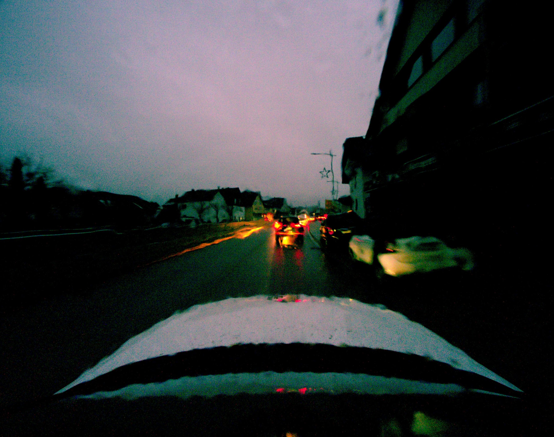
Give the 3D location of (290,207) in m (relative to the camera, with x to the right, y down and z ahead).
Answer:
(0.60, -0.58, 12.74)

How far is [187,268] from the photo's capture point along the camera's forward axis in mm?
6450

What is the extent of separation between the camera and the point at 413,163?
838 cm

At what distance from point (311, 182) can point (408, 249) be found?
3228cm

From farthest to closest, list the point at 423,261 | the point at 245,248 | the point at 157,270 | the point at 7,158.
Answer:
the point at 7,158
the point at 245,248
the point at 157,270
the point at 423,261

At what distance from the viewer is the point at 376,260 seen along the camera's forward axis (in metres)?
4.48

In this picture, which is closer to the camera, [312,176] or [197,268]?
[197,268]

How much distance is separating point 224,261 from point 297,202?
6.37 metres

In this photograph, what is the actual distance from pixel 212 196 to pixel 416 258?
181 feet

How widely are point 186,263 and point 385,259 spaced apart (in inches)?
247

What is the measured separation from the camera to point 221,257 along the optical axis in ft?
27.2

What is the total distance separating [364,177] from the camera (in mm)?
21593

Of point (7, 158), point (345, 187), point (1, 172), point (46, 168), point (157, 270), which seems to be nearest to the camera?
point (157, 270)

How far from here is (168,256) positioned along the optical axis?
27.5 feet

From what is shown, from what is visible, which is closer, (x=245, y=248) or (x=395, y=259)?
(x=395, y=259)

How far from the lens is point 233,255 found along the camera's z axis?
28.0ft

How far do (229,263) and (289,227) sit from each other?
6.28 m

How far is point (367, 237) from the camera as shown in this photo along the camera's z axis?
4967 mm

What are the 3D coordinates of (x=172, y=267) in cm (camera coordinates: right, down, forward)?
(-346, 157, 664)

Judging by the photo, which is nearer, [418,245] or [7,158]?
[418,245]

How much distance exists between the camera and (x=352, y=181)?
29.6 m

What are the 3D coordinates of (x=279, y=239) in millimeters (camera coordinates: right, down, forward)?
(-120, 1375, 12693)

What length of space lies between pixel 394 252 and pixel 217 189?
191 ft
